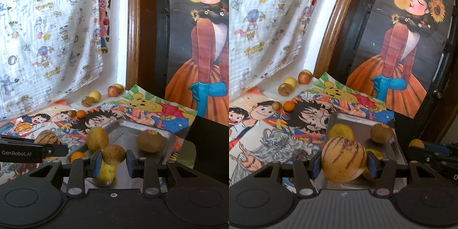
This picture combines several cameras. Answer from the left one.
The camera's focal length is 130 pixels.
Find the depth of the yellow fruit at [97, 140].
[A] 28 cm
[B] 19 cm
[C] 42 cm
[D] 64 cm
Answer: [A]
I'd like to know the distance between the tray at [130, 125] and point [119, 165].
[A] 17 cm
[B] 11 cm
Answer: [A]
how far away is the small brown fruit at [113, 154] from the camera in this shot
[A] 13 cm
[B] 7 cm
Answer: [A]
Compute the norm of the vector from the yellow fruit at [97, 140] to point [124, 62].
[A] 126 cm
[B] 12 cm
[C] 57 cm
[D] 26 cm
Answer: [C]
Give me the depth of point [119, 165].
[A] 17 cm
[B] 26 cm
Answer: [B]
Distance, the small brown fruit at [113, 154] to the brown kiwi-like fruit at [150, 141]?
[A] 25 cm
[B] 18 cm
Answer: [B]
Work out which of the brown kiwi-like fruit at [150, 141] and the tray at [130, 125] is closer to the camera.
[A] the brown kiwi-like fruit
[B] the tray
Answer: [A]
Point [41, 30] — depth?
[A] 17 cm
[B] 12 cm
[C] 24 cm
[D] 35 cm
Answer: [D]
